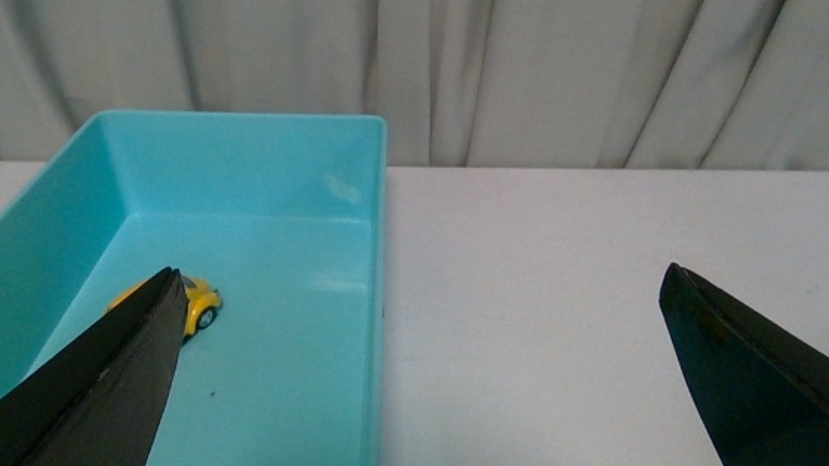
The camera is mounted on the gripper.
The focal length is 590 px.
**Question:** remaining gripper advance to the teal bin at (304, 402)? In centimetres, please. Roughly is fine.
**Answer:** Roughly 16 cm ahead of the tips.

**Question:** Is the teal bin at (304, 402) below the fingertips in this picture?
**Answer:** Yes.

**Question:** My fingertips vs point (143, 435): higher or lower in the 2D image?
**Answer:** The fingertips are higher in the 2D image.

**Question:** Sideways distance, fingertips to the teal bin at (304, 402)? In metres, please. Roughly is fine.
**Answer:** 0.04 m to the left, more or less.

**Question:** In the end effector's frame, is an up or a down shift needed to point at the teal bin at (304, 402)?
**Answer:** Shift down.

